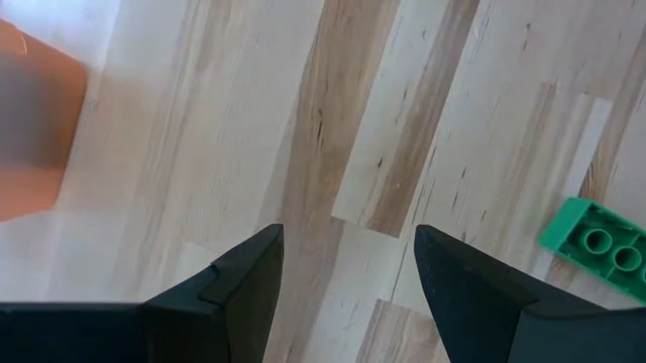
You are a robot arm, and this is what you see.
[request] how far forward along the gripper's axis is the green block at (588,235) relative to the finger tips
Measure in cm. Round it. Return JSON.
[reply] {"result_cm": 5}
[request] Need the left-right offset of the green block at (588,235) wrt the fingertips. Measure in cm. Round it. Return JSON. Positive means right.
[reply] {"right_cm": 13}
